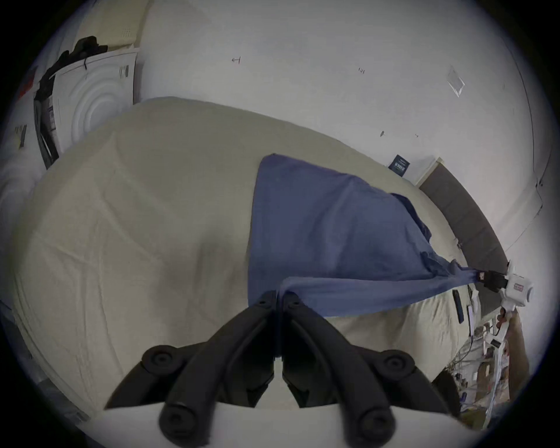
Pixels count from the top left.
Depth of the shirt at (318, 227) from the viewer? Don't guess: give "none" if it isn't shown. about 297 millimetres
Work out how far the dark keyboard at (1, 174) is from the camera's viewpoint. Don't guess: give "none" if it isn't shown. none
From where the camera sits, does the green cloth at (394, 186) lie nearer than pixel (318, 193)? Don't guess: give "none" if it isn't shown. none
